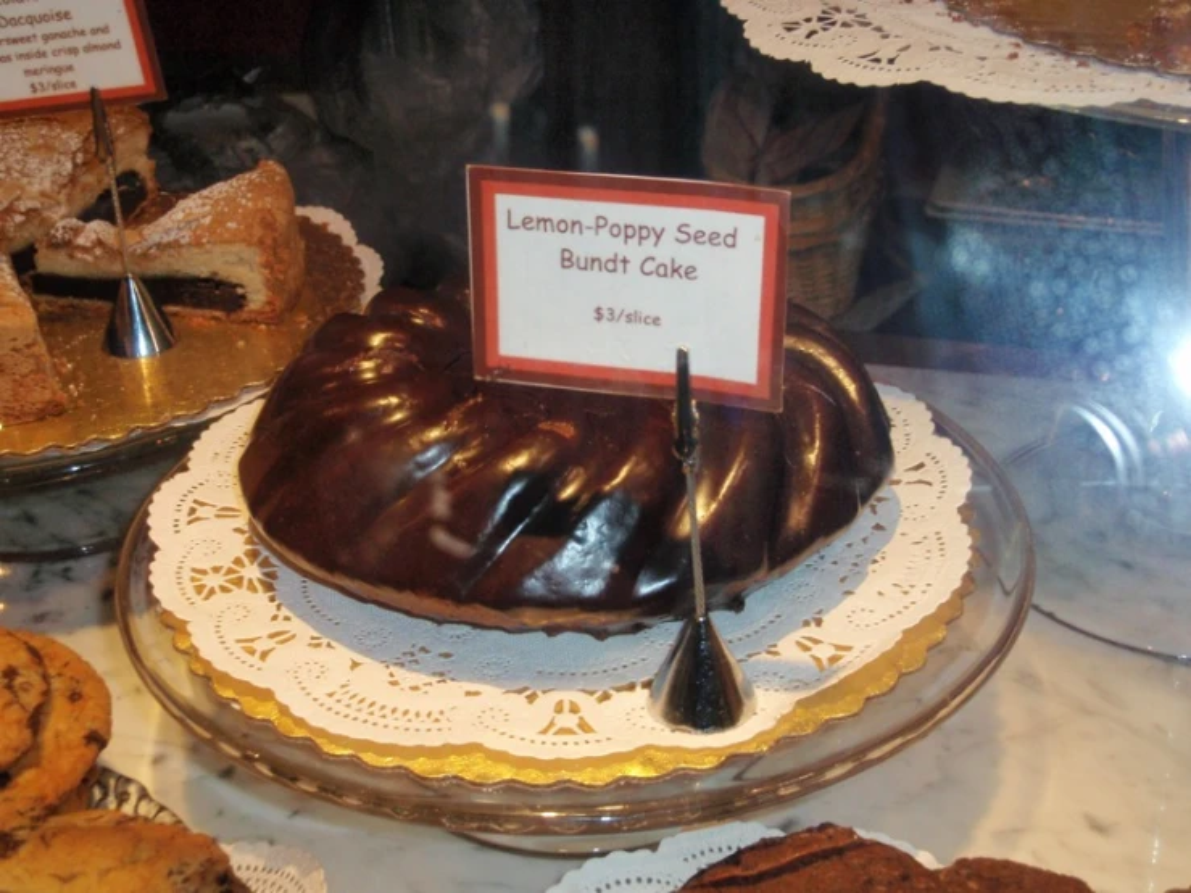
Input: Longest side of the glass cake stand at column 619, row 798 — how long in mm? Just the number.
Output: 274
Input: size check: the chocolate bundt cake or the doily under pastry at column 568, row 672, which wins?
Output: doily under pastry
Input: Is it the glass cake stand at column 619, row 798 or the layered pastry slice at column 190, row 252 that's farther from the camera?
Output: layered pastry slice
